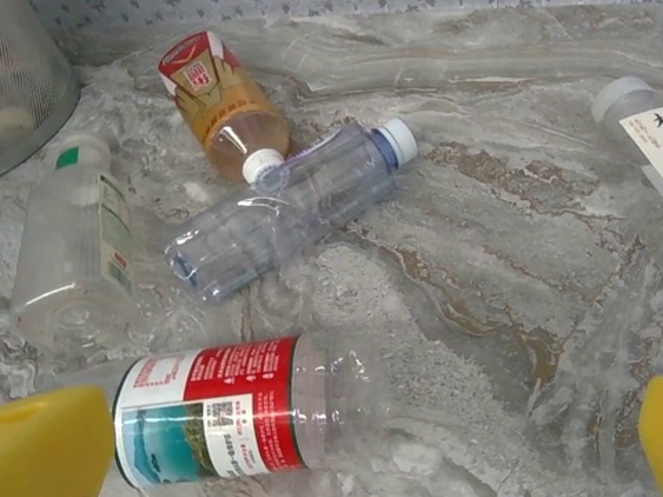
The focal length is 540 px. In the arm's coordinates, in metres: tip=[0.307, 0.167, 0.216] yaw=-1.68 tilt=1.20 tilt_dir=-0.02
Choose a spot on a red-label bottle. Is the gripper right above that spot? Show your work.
Red-label bottle: pixel (223, 403)
Spot straight below the gripper: below the image
Offset right in the image ~ -0.104 m
Offset up in the image ~ 0.066 m
Image right, in the arm's axes = (cos(yaw), sin(yaw)) = (cos(-1.68), sin(-1.68)) = (-0.109, -0.994)
Image up, in the arm's axes = (-sin(yaw), cos(yaw)) = (0.994, -0.109)
Move = offset right * image right + offset up * image up = -0.104 * (-0.109, -0.994) + 0.066 * (0.994, -0.109) = (0.077, 0.096) m
Goal = tip + move = (0.307, 0.167) + (0.077, 0.096) = (0.384, 0.263) m
Distance to move = sqrt(0.077**2 + 0.096**2) = 0.123 m
Lined up (within 0.02 m)? 0.123 >= 0.02, so no
